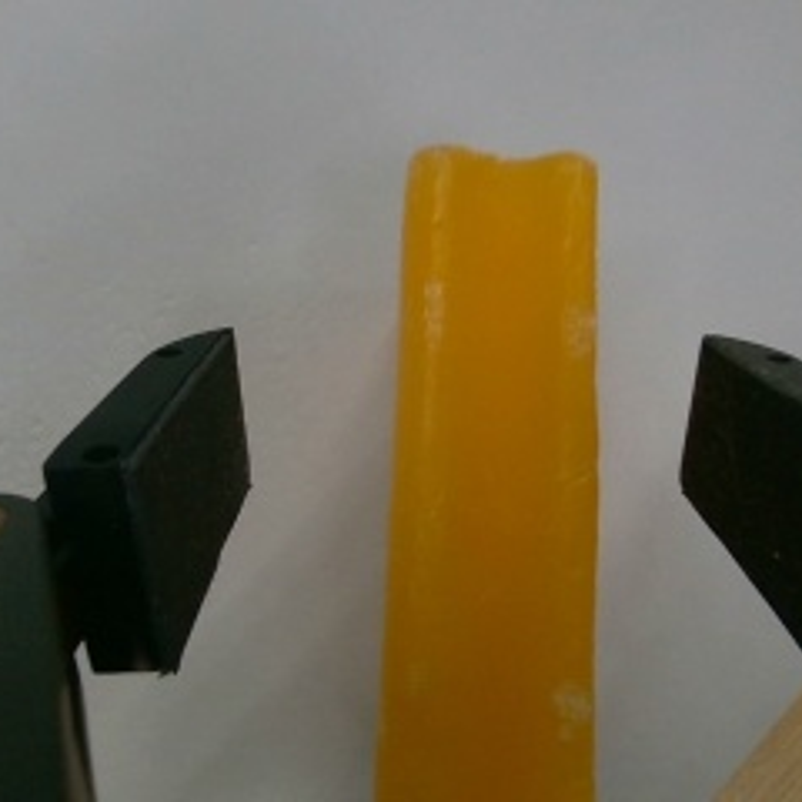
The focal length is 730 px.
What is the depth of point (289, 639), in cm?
15.7
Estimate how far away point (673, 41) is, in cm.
18.8
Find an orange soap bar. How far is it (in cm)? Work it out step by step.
Position in the image: (492, 526)
Edges: (396, 474), (596, 476)
Size in the image = √((596 - 396)² + (476 - 474)²) = 200 px
Physical size ≈ 2.8 cm
Depth = focal length × physical size / size in the image = 730 × 2.8 / 200 = 10.2 cm
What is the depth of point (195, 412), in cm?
9.1
